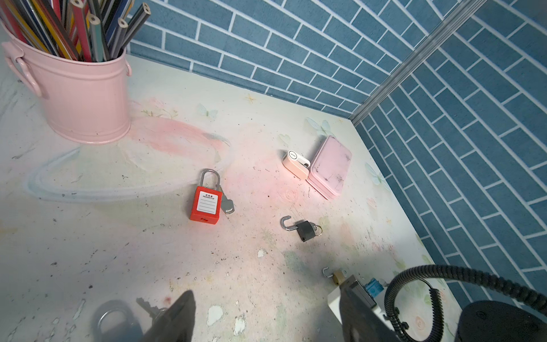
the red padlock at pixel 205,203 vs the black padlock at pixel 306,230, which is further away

The black padlock

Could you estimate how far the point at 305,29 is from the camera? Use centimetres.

Approx. 46.5 centimetres

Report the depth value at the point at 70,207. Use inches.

Approx. 8.9 inches

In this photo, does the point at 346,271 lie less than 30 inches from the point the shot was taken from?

Yes

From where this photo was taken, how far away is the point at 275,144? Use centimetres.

Approx. 46.1 centimetres

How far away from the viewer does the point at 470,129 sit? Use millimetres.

Approx. 530 millimetres

